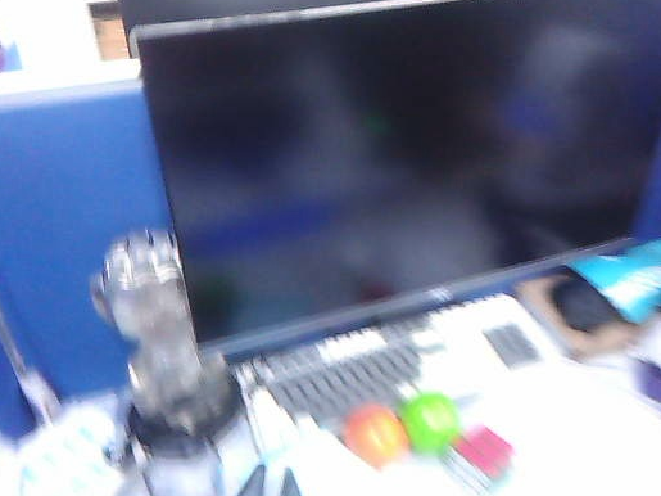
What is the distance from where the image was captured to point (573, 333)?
899mm

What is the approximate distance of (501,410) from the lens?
0.80m

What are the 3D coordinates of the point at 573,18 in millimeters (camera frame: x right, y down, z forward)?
(240, -227, 578)

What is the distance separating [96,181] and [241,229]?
21.3 cm

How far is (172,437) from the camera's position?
74.5cm

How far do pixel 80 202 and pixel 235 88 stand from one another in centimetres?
29.1

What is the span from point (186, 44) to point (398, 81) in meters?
0.20

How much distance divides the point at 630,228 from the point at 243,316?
0.54 metres

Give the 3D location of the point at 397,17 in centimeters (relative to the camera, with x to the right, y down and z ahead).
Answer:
(5.9, -20.4, 51.5)

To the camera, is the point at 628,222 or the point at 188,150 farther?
the point at 628,222

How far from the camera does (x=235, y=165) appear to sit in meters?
0.54

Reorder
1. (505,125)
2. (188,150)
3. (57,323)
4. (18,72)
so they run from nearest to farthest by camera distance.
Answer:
(188,150)
(505,125)
(57,323)
(18,72)

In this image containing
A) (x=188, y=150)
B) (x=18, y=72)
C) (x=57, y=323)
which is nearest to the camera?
(x=188, y=150)

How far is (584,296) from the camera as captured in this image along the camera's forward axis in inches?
36.19

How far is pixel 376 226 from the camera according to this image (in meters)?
0.64

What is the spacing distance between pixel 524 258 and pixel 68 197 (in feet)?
1.86

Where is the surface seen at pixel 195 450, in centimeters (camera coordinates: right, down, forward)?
(-15.1, 22.6, 65.7)

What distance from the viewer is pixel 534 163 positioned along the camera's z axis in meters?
0.67

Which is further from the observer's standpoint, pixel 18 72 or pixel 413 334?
pixel 18 72

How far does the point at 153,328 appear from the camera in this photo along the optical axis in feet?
2.23

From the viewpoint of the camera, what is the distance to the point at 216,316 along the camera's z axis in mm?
637

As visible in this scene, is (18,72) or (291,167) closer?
(291,167)

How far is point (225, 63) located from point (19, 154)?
11.62 inches
